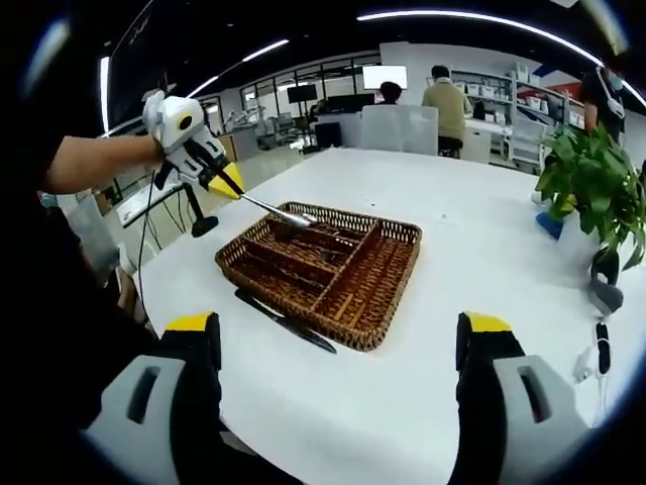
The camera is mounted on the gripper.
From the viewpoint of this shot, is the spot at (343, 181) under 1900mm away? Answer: Yep
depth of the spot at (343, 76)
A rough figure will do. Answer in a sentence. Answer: Relative to the camera, the spot at (343, 76) sits at a depth of 4806mm.
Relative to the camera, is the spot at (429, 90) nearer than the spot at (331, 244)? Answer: Nope
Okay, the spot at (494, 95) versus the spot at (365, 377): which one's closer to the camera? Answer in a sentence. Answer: Measured from the camera, the closer of the spot at (494, 95) and the spot at (365, 377) is the spot at (365, 377).
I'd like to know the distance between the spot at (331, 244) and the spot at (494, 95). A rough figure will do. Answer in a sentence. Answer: The direct distance between the spot at (331, 244) and the spot at (494, 95) works out to 5469mm.
